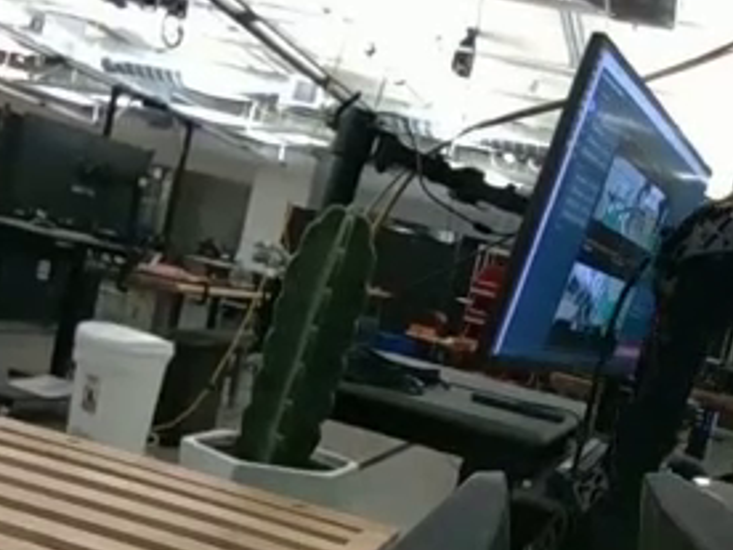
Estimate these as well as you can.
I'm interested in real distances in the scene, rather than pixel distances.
Query: What's the distance between pixel [293, 373] and pixel [426, 429]? Roughly is fine. Tell me briefly.
Result: Close to 59 cm.
Query: I want the depth gap: how far behind pixel [702, 538] is pixel [25, 290]? Roughly is fine. Tell me briefly.
Result: Pixel [25, 290] is farther by 563 cm.
Query: depth of pixel [245, 423]
Roughly is fine. Tell me briefly.
Result: Pixel [245, 423] sits about 73 cm away.
Query: quick q: pixel [237, 213] under 200 cm from the cam? Write 1 for yes and 0 for no.
Result: 0
Query: Which is nearer to us in this shot, pixel [426, 429] or pixel [293, 373]? Tell me briefly.
Result: Looks like pixel [293, 373].
Query: What is the distance between the camera and pixel [298, 357]? Roughly is fine. Tell me briefly.
Result: The depth is 71 cm.
